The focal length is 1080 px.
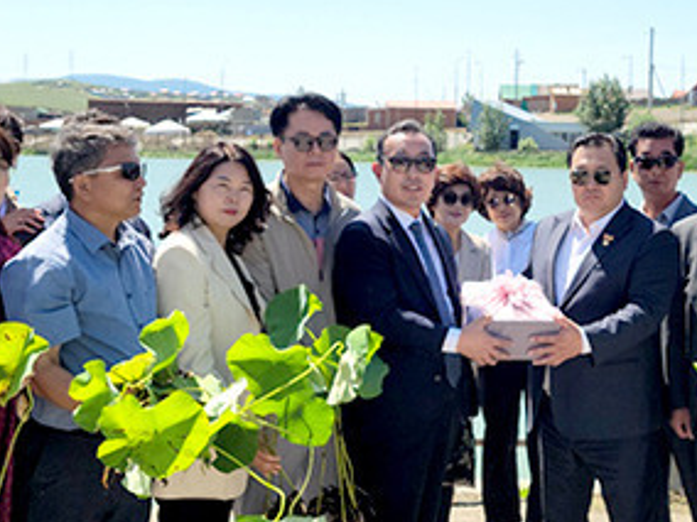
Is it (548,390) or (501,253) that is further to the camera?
(501,253)

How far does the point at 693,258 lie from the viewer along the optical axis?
3513 millimetres

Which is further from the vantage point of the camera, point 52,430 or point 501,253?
point 501,253

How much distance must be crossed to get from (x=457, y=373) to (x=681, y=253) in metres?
0.88

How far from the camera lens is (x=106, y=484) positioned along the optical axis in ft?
9.01

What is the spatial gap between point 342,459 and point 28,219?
1.61m

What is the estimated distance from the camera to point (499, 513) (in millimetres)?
4642

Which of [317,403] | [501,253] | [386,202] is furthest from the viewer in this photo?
[501,253]

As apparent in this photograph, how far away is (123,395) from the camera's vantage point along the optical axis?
93.7 inches

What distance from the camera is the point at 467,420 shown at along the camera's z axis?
437 cm

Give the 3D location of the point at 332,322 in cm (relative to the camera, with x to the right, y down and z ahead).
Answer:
(-5, 20, 346)

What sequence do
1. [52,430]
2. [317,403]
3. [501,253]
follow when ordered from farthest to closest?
[501,253] → [52,430] → [317,403]

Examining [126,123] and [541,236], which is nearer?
[126,123]

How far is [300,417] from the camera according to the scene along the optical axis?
2.35m

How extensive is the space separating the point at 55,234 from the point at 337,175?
238cm

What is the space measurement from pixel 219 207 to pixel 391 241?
1.73ft

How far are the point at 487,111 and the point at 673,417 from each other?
40.6 meters

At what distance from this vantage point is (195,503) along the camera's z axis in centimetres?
308

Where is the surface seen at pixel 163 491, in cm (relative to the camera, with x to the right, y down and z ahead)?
(-49, 62, 296)

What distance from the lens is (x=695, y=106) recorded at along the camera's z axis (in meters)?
68.3

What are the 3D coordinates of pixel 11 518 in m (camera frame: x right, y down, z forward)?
(-0.86, 0.66, 2.90)

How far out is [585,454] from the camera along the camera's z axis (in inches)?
135

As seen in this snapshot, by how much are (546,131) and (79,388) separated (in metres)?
41.4
